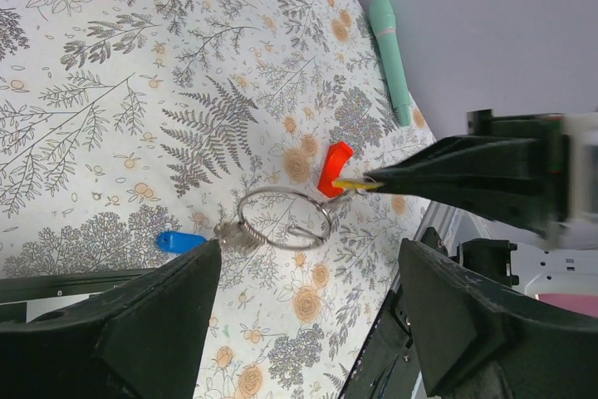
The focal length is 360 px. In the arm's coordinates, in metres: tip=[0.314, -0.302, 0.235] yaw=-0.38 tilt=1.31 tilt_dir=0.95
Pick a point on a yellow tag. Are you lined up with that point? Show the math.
Yellow tag: pixel (345, 183)
Spot straight below the gripper: (139, 290)
Gap right in the image: about 0.098 m
Gap up in the image: about 0.080 m
Image right, in the arm's axes = (cos(yaw), sin(yaw)) = (cos(-0.38), sin(-0.38)) = (0.929, -0.371)
Image up, in the arm's axes = (-sin(yaw), cos(yaw)) = (0.371, 0.929)
Move = gap right * image right + gap up * image up = 0.098 * (0.929, -0.371) + 0.080 * (0.371, 0.929) = (0.121, 0.038) m
Goal = tip + move = (0.314, -0.302) + (0.121, 0.038) = (0.435, -0.264) m
Length of the move = sqrt(0.121^2 + 0.038^2) = 0.127 m
Lined up (within 0.02 m)? 0.127 >= 0.02, so no
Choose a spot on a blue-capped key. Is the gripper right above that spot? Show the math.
Blue-capped key: pixel (176, 243)
Spot straight below the gripper: (139, 290)
Gap right in the image: about 0.022 m
Gap up in the image: about 0.043 m
Image right, in the arm's axes = (cos(yaw), sin(yaw)) = (cos(-0.38), sin(-0.38)) = (0.929, -0.371)
Image up, in the arm's axes = (-sin(yaw), cos(yaw)) = (0.371, 0.929)
Move = gap right * image right + gap up * image up = 0.022 * (0.929, -0.371) + 0.043 * (0.371, 0.929) = (0.036, 0.032) m
Goal = tip + move = (0.314, -0.302) + (0.036, 0.032) = (0.350, -0.270) m
Length of the move = sqrt(0.036^2 + 0.032^2) = 0.048 m
Lined up (within 0.02 m)? 0.048 >= 0.02, so no
